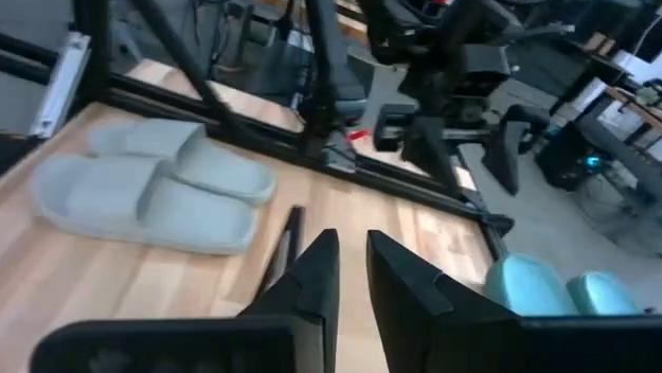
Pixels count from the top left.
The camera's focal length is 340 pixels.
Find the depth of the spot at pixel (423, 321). 67 millimetres
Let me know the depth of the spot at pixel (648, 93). 3013 millimetres
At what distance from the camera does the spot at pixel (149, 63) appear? 657 millimetres
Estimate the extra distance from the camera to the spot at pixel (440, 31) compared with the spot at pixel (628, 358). 360 millimetres
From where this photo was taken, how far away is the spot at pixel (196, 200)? 441 millimetres
